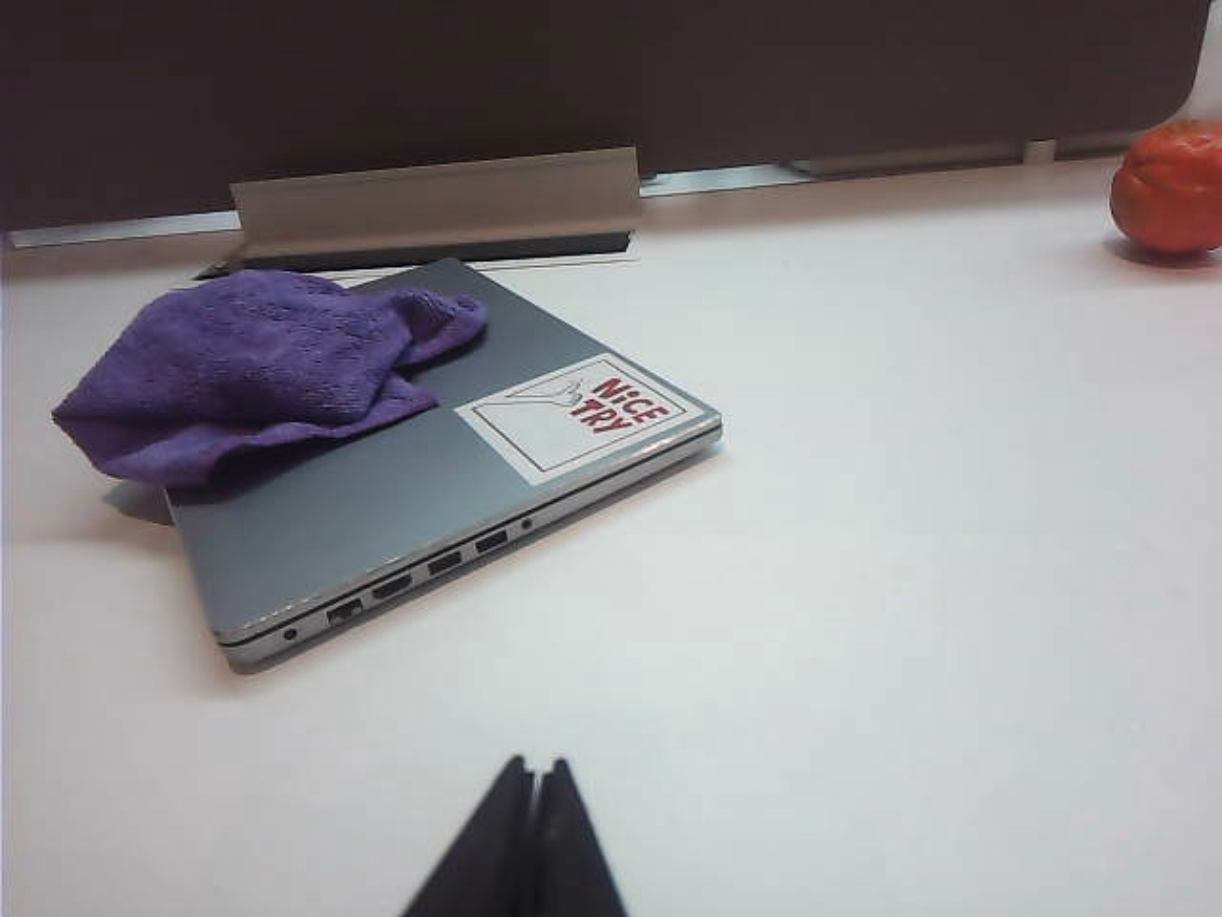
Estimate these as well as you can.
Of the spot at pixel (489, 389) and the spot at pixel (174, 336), the spot at pixel (174, 336) is higher.
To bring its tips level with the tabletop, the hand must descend 13.9 centimetres.
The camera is 22.0 centimetres above the tabletop.
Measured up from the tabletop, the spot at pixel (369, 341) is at 4.7 centimetres.
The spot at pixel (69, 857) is 0.0 centimetres above the tabletop.
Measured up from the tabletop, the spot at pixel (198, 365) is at 6.3 centimetres.
